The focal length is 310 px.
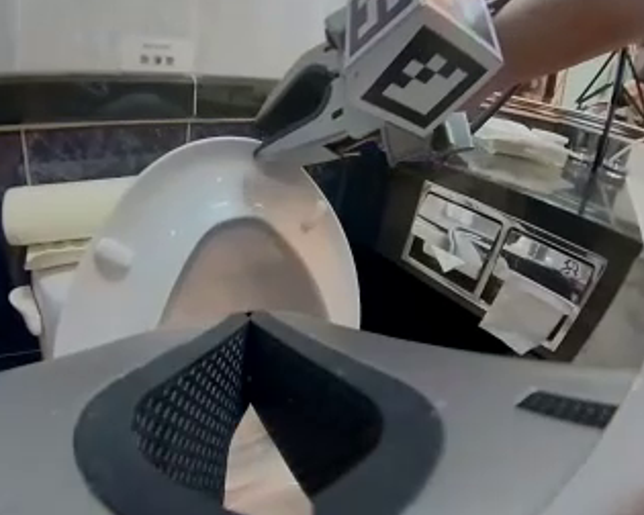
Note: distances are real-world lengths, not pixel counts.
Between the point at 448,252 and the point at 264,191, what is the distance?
0.362 meters

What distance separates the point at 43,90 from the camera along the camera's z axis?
23.2 centimetres

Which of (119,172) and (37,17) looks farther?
(119,172)

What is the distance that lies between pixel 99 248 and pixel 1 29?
295mm

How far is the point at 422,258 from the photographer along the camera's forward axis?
1.972 ft

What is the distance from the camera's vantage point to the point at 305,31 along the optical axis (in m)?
0.425

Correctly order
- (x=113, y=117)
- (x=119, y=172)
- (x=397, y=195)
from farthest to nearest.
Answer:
(x=397, y=195)
(x=119, y=172)
(x=113, y=117)

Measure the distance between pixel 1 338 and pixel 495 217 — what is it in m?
0.827

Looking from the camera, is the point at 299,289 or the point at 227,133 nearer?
the point at 299,289

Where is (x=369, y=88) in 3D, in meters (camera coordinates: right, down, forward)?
(0.028, -0.084, 0.144)

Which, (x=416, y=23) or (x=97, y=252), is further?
(x=97, y=252)

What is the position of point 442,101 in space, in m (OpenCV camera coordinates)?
(0.069, -0.079, 0.152)

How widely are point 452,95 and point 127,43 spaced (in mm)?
377

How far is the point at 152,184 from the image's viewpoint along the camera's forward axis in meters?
0.228

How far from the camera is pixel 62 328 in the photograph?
21.5cm

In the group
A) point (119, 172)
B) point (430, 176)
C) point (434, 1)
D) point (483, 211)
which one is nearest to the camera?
point (434, 1)

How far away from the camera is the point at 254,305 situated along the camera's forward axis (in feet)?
1.093

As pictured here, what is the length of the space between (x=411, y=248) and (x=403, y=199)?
0.309ft

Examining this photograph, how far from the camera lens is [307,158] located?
0.792 ft

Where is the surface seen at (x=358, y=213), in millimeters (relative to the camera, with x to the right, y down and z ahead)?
(81, -93, 684)

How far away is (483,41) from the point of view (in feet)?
0.394

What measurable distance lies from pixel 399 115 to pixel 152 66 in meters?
0.342

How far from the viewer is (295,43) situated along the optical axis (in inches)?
16.78
